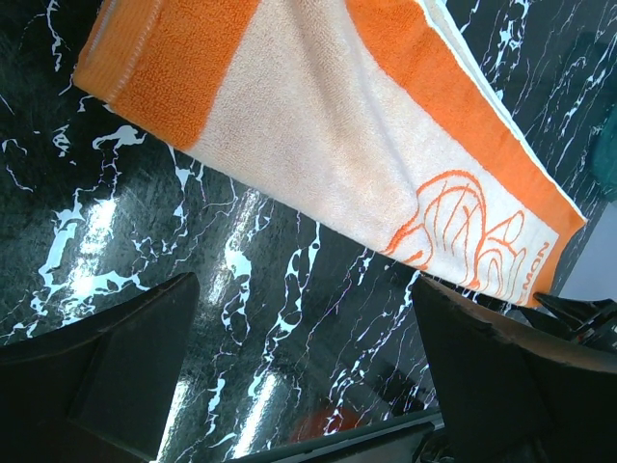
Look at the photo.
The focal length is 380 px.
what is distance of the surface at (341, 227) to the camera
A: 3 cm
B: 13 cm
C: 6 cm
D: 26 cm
D
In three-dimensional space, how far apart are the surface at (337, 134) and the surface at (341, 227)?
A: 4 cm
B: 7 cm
B
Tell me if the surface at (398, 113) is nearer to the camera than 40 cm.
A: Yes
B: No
A
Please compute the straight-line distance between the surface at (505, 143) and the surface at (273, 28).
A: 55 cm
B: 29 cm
B
